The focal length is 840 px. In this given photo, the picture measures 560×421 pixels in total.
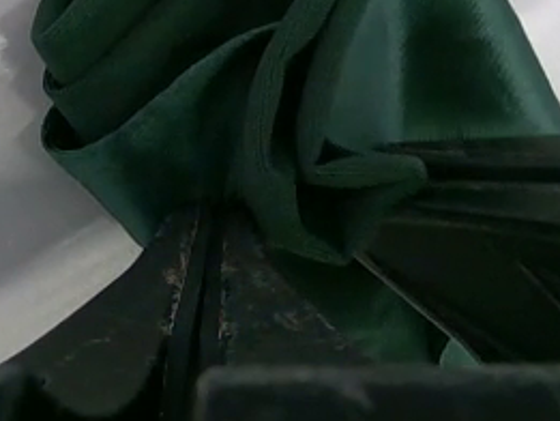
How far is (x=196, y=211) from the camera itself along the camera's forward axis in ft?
0.452

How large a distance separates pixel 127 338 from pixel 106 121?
0.057m

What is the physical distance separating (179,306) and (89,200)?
2.51 inches

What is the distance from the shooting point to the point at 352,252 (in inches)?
5.23

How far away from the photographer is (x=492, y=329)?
5.12 inches

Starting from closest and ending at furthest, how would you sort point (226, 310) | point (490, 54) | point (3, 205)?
point (226, 310), point (3, 205), point (490, 54)

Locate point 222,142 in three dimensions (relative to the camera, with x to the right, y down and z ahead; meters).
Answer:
(-0.010, -0.011, 0.138)

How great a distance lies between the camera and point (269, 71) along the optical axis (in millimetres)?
124

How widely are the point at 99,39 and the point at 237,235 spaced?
3.8 cm

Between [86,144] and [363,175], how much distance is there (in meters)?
0.045

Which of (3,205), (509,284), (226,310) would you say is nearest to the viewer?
(226,310)

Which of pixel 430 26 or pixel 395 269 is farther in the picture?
pixel 430 26

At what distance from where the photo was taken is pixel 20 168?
0.468ft

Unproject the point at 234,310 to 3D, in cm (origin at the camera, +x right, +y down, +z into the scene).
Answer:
(-0.5, 1.1, 9.6)

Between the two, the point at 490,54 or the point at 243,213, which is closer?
the point at 243,213

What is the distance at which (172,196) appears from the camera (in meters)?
0.141

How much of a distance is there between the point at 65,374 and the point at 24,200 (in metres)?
0.076

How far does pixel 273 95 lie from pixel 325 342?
0.049m

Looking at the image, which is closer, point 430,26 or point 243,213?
point 243,213

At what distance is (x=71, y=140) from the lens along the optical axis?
14.0cm

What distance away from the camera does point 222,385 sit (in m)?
0.035

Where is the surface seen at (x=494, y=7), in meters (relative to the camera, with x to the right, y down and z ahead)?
(0.043, -0.041, 0.166)

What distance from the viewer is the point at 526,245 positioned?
0.117 metres
